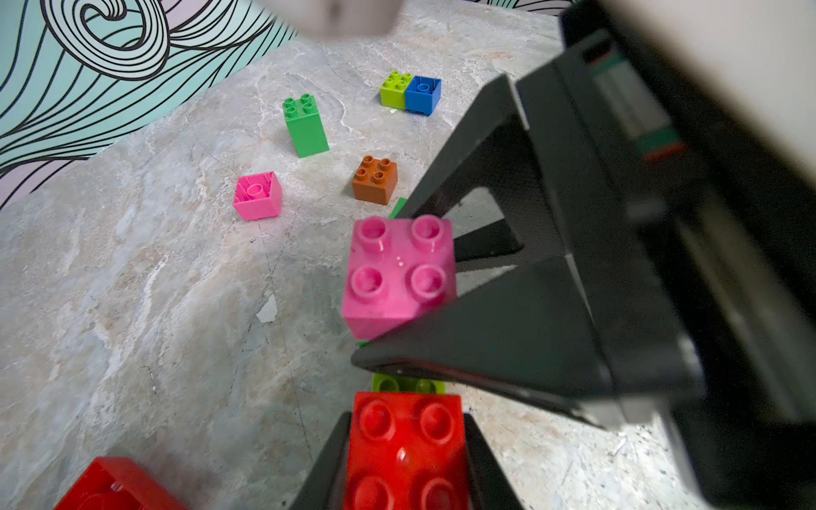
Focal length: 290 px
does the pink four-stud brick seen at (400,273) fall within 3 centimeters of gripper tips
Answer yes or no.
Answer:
No
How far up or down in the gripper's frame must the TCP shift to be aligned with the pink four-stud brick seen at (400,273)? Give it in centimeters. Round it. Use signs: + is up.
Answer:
5
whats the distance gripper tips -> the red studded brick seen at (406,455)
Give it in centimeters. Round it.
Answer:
2
